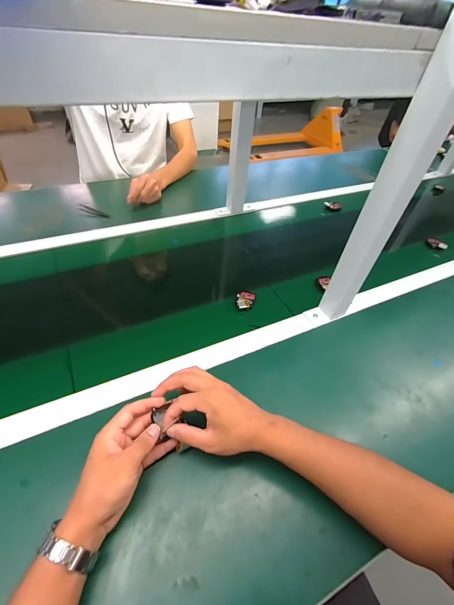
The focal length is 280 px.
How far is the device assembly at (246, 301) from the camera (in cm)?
58.0
